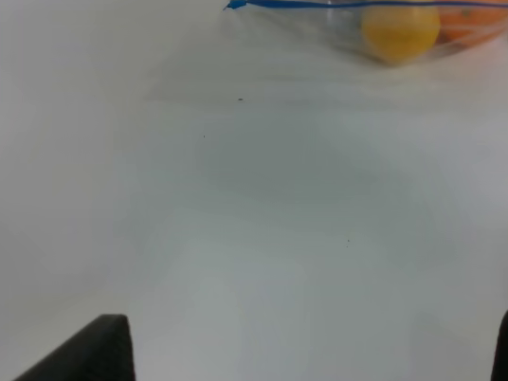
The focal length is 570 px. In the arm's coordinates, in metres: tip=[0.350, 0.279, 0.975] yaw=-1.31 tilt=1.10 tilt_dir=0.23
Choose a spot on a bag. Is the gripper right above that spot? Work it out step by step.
Bag: pixel (390, 10)
Going straight down, the gripper lands: below the image
Gap right in the image ≈ 0.081 m
Gap up in the image ≈ 0.369 m
Image right, in the arm's axes = (cos(yaw), sin(yaw)) = (cos(-1.31), sin(-1.31)) = (0.258, -0.966)
Image up, in the arm's axes = (-sin(yaw), cos(yaw)) = (0.966, 0.258)
Move = gap right * image right + gap up * image up = 0.081 * (0.258, -0.966) + 0.369 * (0.966, 0.258) = (0.377, 0.017) m
New position = tip + move = (0.350, 0.279) + (0.377, 0.017) = (0.727, 0.296) m
Length of the move = sqrt(0.377^2 + 0.017^2) = 0.377 m
Lined up (within 0.02 m)? 0.377 >= 0.02, so no
